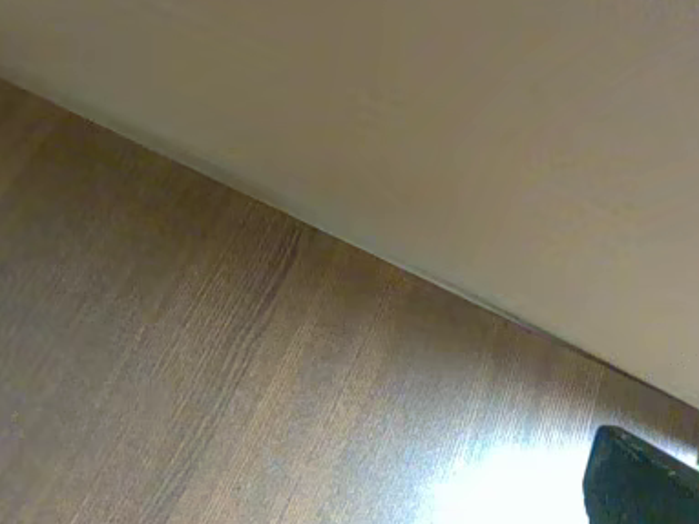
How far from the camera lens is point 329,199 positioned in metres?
0.502

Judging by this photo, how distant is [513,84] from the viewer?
31.9cm

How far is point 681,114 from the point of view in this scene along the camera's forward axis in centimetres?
29.6

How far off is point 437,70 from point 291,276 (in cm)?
25.7

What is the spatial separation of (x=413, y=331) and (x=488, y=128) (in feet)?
0.758

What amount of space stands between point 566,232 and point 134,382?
1.143ft

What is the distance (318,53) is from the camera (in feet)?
1.161

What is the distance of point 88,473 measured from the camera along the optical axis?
44.5 centimetres

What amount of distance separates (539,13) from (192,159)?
34.9 cm

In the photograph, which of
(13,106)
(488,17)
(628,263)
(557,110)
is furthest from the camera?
(13,106)

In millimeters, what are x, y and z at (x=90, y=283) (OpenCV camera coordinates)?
(-227, 19, 497)

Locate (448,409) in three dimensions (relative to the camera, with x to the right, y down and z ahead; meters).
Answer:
(0.082, 0.125, 0.519)

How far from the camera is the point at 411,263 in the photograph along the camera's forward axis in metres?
0.541

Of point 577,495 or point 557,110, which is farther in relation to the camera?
point 557,110

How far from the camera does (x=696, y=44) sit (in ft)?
0.863

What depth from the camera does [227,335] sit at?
1.654 ft

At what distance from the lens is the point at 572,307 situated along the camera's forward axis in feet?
1.623

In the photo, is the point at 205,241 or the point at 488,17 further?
the point at 205,241

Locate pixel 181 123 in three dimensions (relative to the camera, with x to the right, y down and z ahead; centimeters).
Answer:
(-14.4, -11.8, 48.9)

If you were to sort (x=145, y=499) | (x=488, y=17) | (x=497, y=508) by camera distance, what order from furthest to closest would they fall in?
(x=497, y=508), (x=145, y=499), (x=488, y=17)

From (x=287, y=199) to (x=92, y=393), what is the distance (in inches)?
9.17

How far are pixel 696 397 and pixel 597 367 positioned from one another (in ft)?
0.254

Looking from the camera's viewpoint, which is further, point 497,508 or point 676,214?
point 497,508
